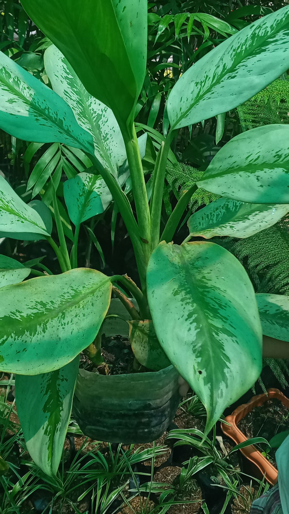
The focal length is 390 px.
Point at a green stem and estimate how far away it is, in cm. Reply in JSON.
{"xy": [125, 217], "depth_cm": 73.3}
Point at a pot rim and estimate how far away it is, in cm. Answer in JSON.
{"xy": [129, 375], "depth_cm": 70.3}
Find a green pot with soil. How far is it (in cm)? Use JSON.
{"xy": [125, 388], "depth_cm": 69.6}
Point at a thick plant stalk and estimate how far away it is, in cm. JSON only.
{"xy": [139, 191], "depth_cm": 70.9}
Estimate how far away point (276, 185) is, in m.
0.545
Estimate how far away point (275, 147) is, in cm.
58.0
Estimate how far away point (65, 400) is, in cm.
63.1
